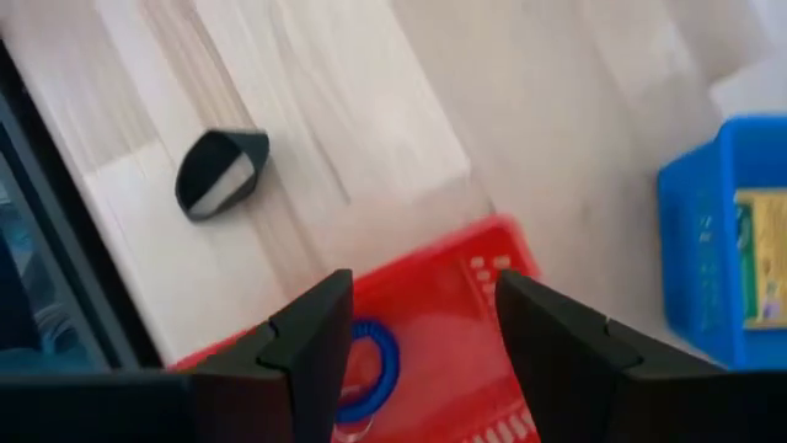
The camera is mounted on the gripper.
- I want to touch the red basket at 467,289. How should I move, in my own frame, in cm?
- Right: 2.9cm, then down: 5.2cm, then forward: 8.8cm
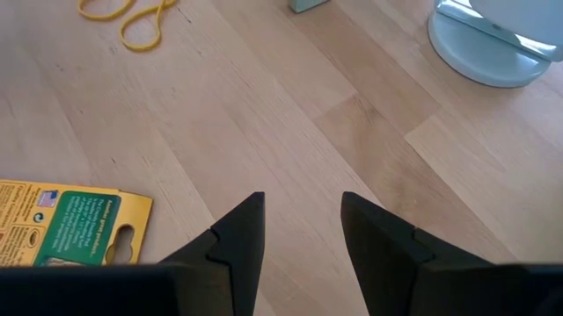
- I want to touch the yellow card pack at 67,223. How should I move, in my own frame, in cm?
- Left: 12.9cm, then down: 3.5cm, then forward: 3.9cm
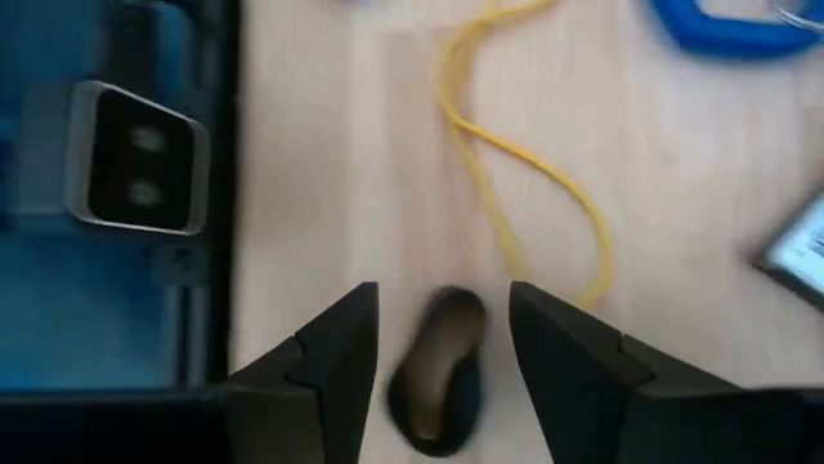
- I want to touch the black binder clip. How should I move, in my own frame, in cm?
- Left: 0.3cm, then down: 3.1cm, then forward: 0.9cm
